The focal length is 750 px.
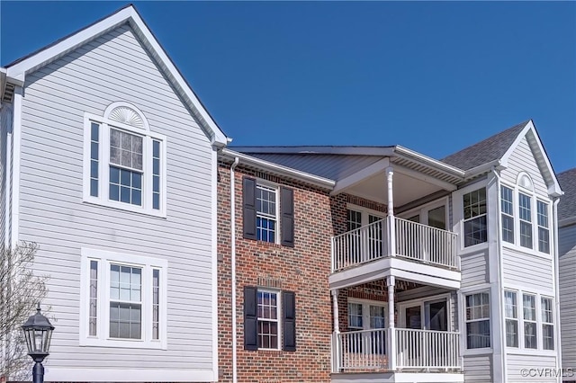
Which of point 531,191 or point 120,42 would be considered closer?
point 120,42

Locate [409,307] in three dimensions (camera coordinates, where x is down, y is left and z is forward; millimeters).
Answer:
(3260, -3437, 21078)

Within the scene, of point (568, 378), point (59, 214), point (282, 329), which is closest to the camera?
point (59, 214)

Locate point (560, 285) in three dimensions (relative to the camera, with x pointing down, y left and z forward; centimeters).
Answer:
(308, -893, 2452)

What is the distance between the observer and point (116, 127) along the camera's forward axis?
15.0 metres

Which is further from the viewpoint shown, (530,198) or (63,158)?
(530,198)

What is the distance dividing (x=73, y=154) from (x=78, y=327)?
328 centimetres

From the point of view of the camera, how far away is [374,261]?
1841 centimetres

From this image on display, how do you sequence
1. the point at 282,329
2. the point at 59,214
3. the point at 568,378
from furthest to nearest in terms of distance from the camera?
1. the point at 568,378
2. the point at 282,329
3. the point at 59,214

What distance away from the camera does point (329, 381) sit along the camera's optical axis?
18.7 m

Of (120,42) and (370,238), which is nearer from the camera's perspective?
(120,42)

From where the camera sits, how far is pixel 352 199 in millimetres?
20641

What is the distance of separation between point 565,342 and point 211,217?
13.7 meters

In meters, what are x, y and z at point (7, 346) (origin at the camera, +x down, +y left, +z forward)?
(2.65, 4.79, 12.78)

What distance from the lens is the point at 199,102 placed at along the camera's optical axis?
54.4ft

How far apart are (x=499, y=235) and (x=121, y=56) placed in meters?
10.2

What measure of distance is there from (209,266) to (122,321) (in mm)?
2464

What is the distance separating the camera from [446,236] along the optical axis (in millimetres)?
19656

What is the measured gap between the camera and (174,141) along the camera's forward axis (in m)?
16.0

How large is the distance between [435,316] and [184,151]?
8580mm

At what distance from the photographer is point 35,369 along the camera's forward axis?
411 inches

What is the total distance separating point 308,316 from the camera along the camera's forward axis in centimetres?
1858

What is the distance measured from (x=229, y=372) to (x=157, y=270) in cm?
301
